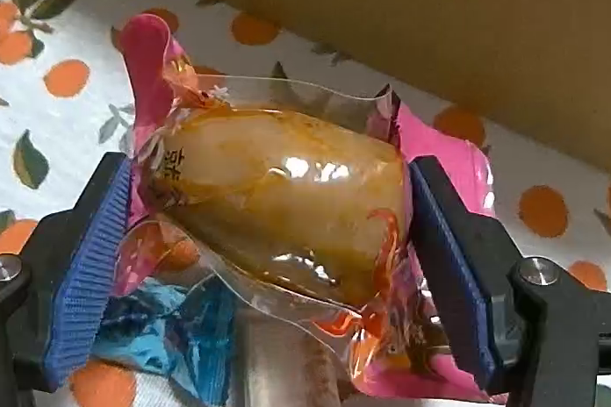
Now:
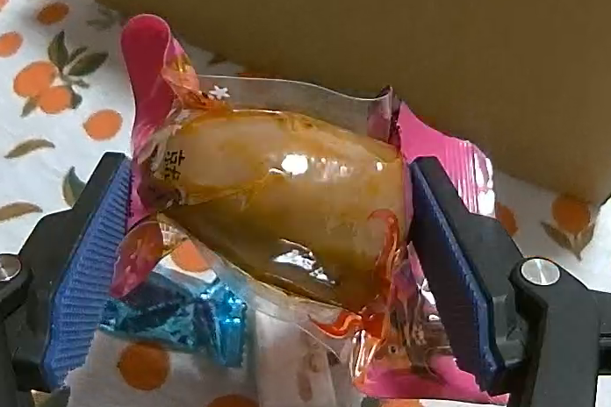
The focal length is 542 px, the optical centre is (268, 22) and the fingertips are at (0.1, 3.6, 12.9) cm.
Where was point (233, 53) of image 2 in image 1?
out of view
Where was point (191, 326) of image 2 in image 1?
[163, 347]
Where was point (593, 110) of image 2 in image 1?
out of view
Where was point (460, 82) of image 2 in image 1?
[509, 38]
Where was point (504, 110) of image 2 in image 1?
[561, 75]
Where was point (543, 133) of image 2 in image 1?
[603, 107]
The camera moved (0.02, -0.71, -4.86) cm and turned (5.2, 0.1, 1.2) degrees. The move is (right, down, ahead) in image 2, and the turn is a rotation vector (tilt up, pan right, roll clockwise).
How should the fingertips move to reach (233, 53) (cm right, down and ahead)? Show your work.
In image 1: out of view, so can't triangulate
Depth ≈ 27.4 cm
Right of the camera = (x - centre x) · depth / focal length = (233 - 268) · 27.4 / 542 = -1.8 cm
Down from the camera = (y - centre y) · depth / focal length = (53 - 22) · 27.4 / 542 = 1.6 cm
From the fingertips = (right, down, depth) - fingertips = (-1.8, 1.6, 27.4) - (0.1, 3.6, 12.9) = (-1.9, -2.0, 14.5) cm
Between the fingers? no
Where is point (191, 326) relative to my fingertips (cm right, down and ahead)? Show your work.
In image 1: (163, 347)
Lens distortion: large, but it has little effect on this depth
Without the rotation = (163, 347) rotated by (-5.2, -0.1, -1.2) degrees = (163, 420)
Parallax in y = 420 - 326 = 94 px
Pixels from centre = 420 - 22 = 398 px
Depth = (focal length · move down - pixels from centre · move ahead) / parallax = (542 · (-0.71) - 398 · (-4.86)) / 94 = (-384.82 - (-1934.28)) / 94 = 1549.46 / 94 = 16.5 cm
Right of the camera ≈ -2.6 cm
Down from the camera ≈ 10.6 cm
From the fingertips = (right, down, depth) - fingertips = (-2.6, 10.6, 16.5) - (0.1, 3.6, 12.9) = (-2.7, 7.0, 3.6) cm
Between the fingers? no
